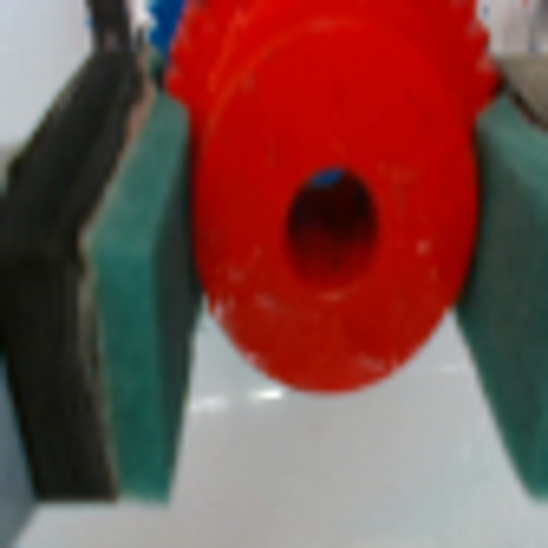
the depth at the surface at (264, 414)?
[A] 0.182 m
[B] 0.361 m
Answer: B
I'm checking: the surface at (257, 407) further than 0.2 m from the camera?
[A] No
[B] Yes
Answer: B
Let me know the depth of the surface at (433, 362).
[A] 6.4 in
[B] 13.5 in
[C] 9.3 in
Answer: B
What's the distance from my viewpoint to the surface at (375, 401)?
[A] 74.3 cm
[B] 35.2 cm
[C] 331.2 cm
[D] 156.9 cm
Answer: B
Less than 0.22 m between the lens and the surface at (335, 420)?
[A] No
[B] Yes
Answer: A
